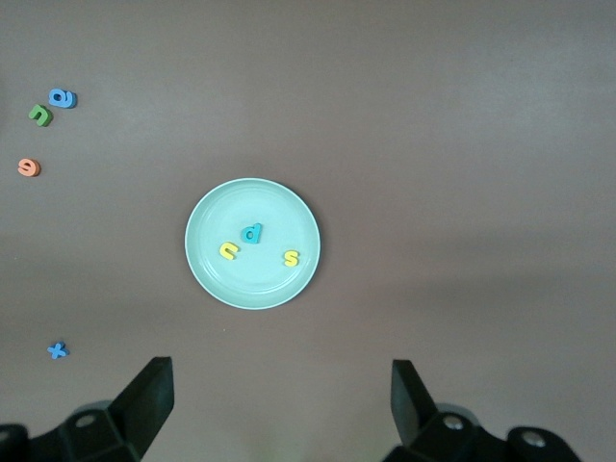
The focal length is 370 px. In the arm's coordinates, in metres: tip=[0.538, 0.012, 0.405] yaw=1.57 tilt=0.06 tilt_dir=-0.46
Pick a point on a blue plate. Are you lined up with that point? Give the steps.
Blue plate: pixel (251, 216)
Going straight down, the gripper lands at: (307, 229)
Error right in the image ≈ -0.083 m
Error up in the image ≈ 0.019 m
Image right, in the arm's axes = (cos(yaw), sin(yaw)) = (cos(1.57), sin(1.57)) = (0.001, 1.000)
Image up, in the arm's axes = (-sin(yaw), cos(yaw)) = (-1.000, 0.001)
Move = error right * image right + error up * image up = -0.083 * (0.001, 1.000) + 0.019 * (-1.000, 0.001) = (-0.019, -0.083) m
Goal = tip + move = (0.538, 0.012) + (-0.019, -0.083) = (0.519, -0.071) m
Distance to move = sqrt((-0.019)^2 + (-0.083)^2) = 0.085 m
Lined up (within 0.02 m)? 0.085 >= 0.02, so no
